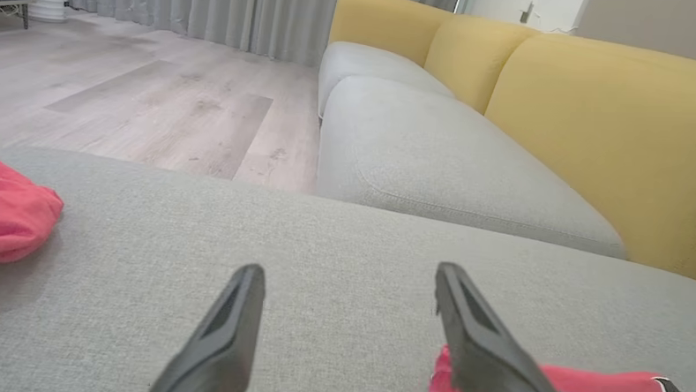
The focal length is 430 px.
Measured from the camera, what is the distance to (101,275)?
0.308 m

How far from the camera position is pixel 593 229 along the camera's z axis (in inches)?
31.62

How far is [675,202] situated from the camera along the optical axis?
2.576ft

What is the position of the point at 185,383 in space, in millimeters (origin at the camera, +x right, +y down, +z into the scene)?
(-27, 31, 68)

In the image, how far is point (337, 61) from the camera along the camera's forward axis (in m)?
2.124

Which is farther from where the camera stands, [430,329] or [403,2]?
[403,2]

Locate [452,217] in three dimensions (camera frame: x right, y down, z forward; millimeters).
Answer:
(180, 38, 739)

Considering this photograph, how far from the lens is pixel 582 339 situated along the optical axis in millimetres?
374

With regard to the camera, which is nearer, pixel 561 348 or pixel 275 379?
pixel 275 379

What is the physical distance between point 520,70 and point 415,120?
67.9 cm

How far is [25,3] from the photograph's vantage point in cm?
249.1

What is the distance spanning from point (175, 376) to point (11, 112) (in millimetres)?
1802

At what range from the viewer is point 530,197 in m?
0.813

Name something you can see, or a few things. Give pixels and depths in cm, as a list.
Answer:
- garment [614, 389]: 29.0 cm

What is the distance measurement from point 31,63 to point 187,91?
0.684 meters

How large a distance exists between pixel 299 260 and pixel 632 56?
42.67 inches

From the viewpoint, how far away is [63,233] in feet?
1.126

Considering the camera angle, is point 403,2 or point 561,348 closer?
point 561,348
